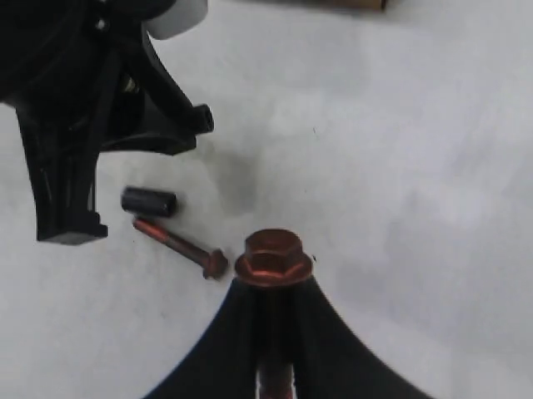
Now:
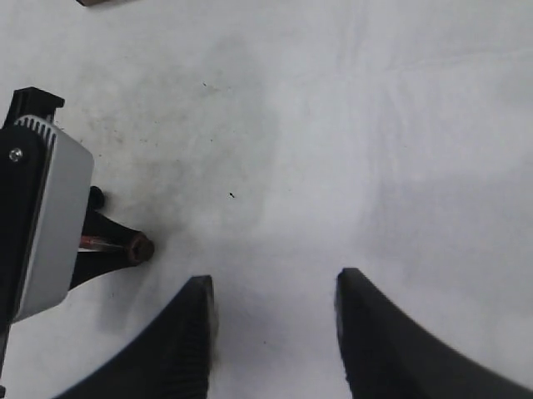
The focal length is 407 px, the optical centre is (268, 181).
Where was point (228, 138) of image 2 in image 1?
[320, 195]
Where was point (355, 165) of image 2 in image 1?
[439, 271]
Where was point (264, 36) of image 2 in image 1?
[383, 109]
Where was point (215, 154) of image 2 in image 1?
[302, 206]
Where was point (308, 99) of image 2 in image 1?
[410, 189]
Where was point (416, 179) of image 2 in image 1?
[492, 307]
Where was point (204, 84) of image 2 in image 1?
[309, 131]
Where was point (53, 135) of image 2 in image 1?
moved
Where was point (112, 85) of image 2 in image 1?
[212, 92]
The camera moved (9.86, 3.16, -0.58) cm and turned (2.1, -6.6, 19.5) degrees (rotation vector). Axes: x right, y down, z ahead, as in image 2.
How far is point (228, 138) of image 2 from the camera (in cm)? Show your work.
Same point in image 1: (320, 195)
Lens distortion: small
With the camera's turn undone = (320, 195) rotated by (-2.1, 6.6, -19.5) degrees = (372, 184)
Parallax in x = 372 - 228 = 144 px
Pixels from centre = 372 - 268 = 104 px
Depth = (focal length × move right - pixels from centre × move ahead) / parallax = (407 × 9.86 - 104 × (-0.58)) / 144 = (4013.02 - (-60.32)) / 144 = 4073.34 / 144 = 28.3 cm
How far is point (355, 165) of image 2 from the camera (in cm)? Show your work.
Same point in image 1: (439, 271)
Lens distortion: small
With the camera's turn undone = (439, 271) rotated by (-2.1, 6.6, -19.5) degrees = (523, 218)
Parallax in x = 523 - 355 = 168 px
Pixels from centre = 523 - 268 = 255 px
Depth = (focal length × move right - pixels from centre × move ahead) / parallax = (407 × 9.86 - 255 × (-0.58)) / 168 = (4013.02 - (-147.9)) / 168 = 4160.92 / 168 = 24.8 cm
